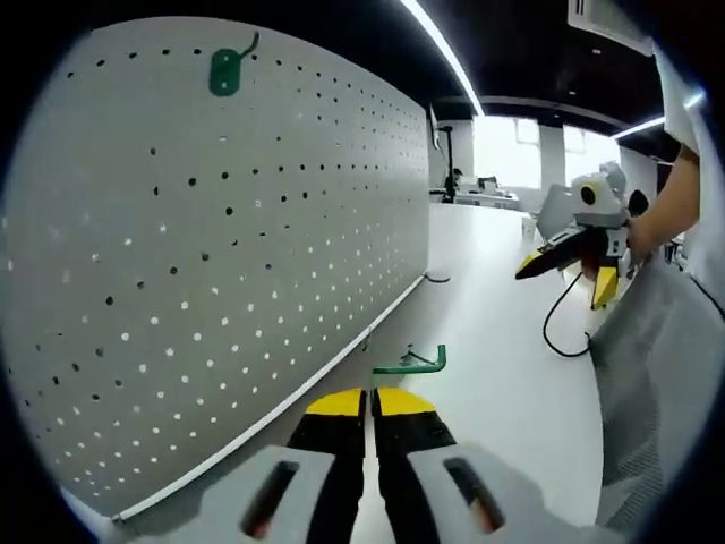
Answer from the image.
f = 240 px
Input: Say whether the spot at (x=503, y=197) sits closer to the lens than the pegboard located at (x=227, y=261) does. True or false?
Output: false
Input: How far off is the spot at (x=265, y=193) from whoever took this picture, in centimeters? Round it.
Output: 17 cm
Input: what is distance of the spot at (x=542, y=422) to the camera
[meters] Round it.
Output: 0.17 m
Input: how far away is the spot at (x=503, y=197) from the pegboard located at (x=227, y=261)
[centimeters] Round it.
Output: 372 cm
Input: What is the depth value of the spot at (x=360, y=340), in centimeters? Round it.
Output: 33 cm
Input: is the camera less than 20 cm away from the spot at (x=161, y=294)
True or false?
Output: true
